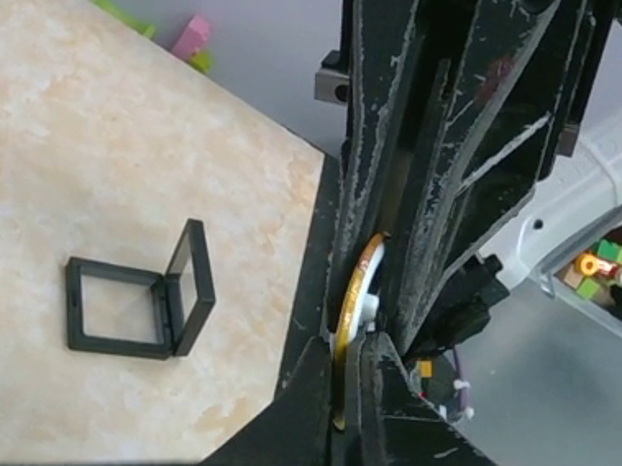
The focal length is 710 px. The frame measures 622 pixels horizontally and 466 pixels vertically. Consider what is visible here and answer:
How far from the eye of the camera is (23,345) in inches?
17.44

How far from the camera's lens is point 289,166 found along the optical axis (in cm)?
73.6

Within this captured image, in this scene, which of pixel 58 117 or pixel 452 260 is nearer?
pixel 452 260

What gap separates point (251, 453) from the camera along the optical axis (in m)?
0.084

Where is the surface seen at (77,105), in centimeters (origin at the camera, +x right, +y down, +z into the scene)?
(-19.4, -10.6, 61.0)

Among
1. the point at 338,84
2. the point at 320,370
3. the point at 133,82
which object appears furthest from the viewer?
the point at 133,82

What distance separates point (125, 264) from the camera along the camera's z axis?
0.530 meters

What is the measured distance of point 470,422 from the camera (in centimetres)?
63.1

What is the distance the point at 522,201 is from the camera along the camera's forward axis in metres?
0.193

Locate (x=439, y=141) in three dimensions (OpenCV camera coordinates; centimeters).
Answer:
(2.7, -1.9, 14.9)

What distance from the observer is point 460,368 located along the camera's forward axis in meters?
0.664

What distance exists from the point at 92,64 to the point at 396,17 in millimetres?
555

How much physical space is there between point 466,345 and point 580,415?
6.30 inches

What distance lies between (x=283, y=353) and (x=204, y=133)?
24.0 centimetres

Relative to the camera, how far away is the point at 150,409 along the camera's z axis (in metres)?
0.464

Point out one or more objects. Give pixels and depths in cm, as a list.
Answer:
- small black open frame box (137, 304): 51.1 cm

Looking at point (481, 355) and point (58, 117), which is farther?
point (481, 355)

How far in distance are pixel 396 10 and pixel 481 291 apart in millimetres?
388
